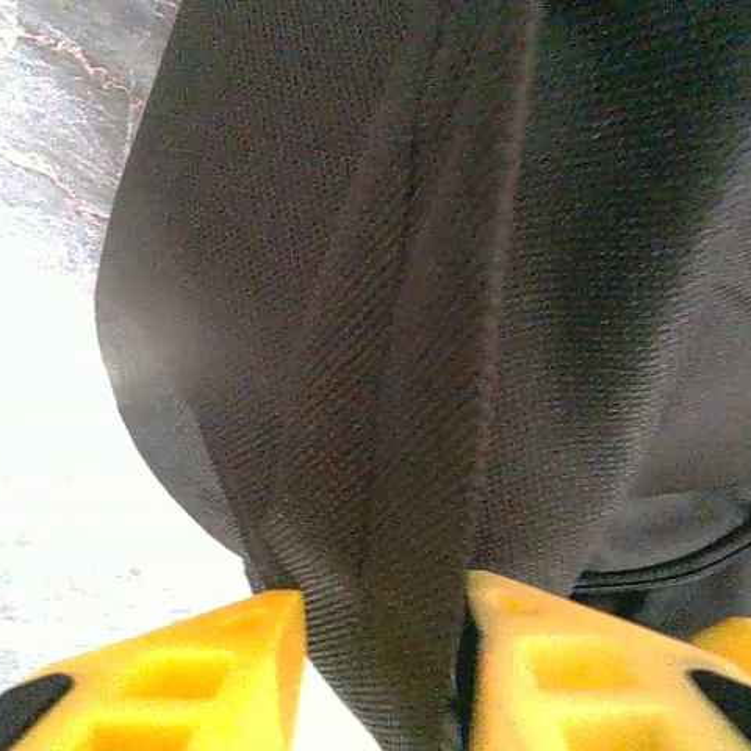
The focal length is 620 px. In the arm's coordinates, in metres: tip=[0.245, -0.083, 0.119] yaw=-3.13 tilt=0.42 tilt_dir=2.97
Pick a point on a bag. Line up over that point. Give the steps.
Bag: at (477, 285)
Where the gripper would land: (375, 604)
Offset right in the picture ≈ 0.020 m
Offset up in the picture ≈ 0.046 m
Picture right, in the arm's axes = (cos(yaw), sin(yaw)) = (cos(-3.13), sin(-3.13)) = (-1.000, -0.012)
Picture up, in the arm's axes = (-sin(yaw), cos(yaw)) = (0.012, -1.000)
Move = offset right · picture right + offset up · picture up = 0.020 · (-1.000, -0.012) + 0.046 · (0.012, -1.000) = (-0.019, -0.046) m
Target = tip + move = (0.245, -0.083) + (-0.019, -0.046) = (0.226, -0.129) m
Distance to move = √((-0.019)² + (-0.046)²) = 0.050 m
Lined up to begin with (within 0.02 m)? 0.050 ≥ 0.02, so no
